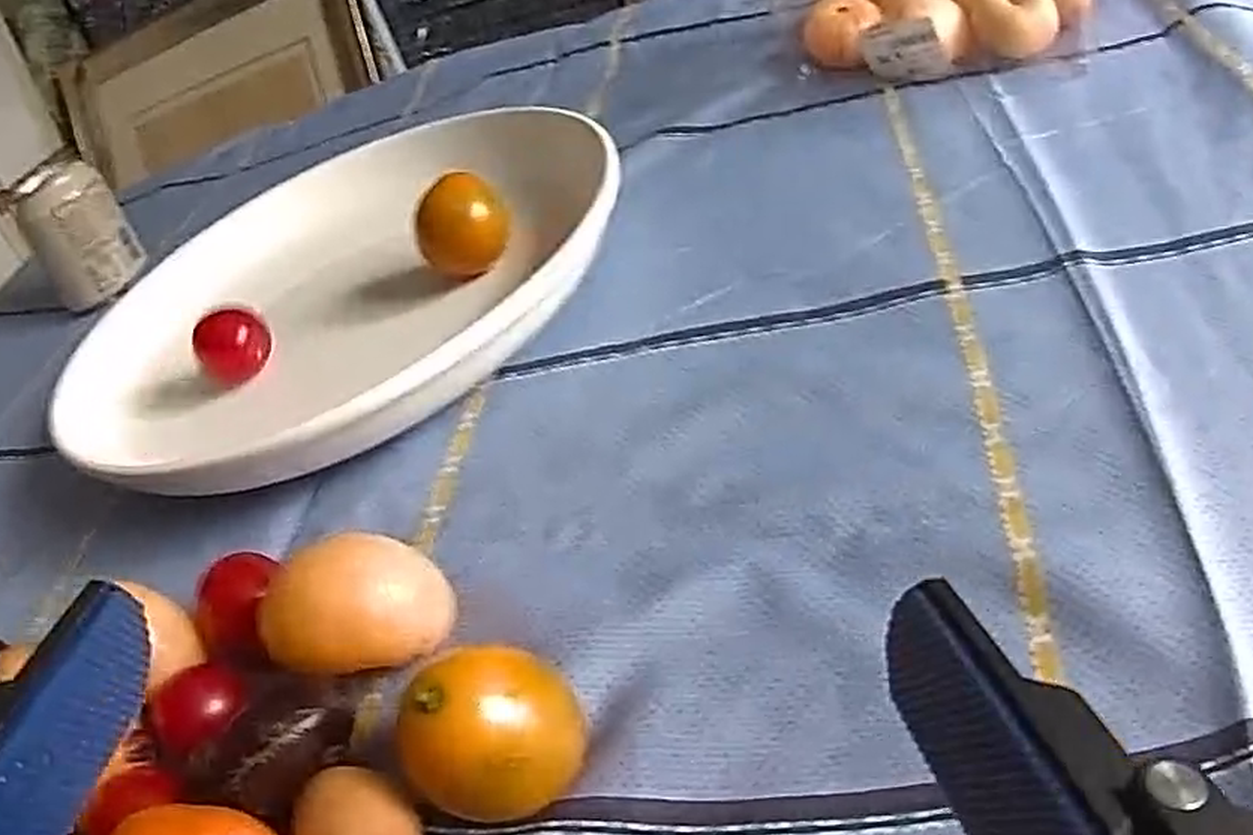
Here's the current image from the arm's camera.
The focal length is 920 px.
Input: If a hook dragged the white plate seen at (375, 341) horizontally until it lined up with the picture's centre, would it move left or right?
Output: right
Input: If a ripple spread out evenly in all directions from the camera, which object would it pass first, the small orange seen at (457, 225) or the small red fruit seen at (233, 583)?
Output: the small red fruit
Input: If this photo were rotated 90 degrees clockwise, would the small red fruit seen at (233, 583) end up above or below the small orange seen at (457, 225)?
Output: above
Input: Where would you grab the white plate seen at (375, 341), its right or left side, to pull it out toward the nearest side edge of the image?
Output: left
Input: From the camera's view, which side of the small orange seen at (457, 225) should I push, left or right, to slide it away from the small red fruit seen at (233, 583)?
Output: left
